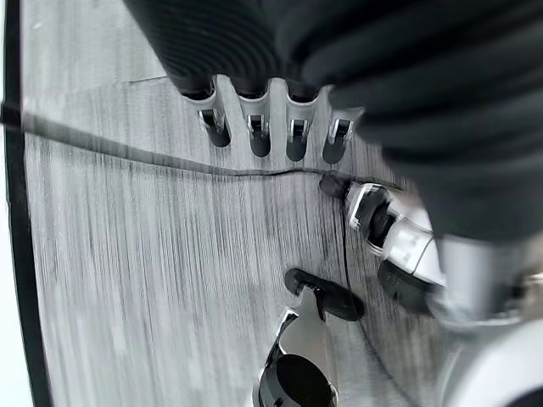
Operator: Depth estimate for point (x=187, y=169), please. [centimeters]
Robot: It's 65.8 cm away.
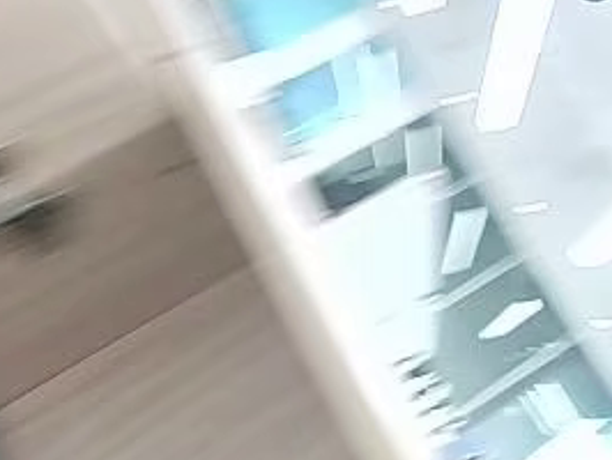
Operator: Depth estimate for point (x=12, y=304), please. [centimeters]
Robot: It's 50.8 cm away.
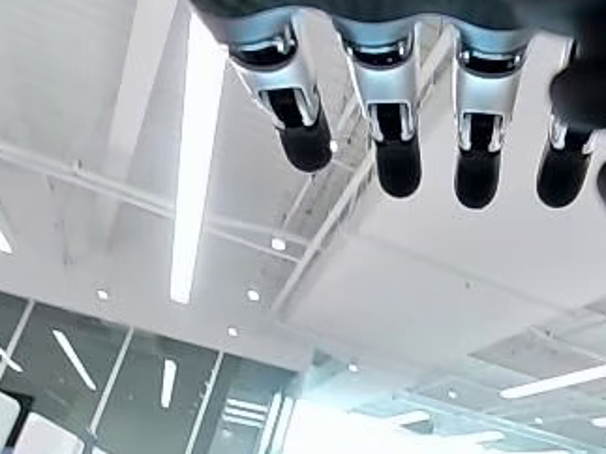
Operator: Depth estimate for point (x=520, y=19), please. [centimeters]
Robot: It's 8.0 cm away.
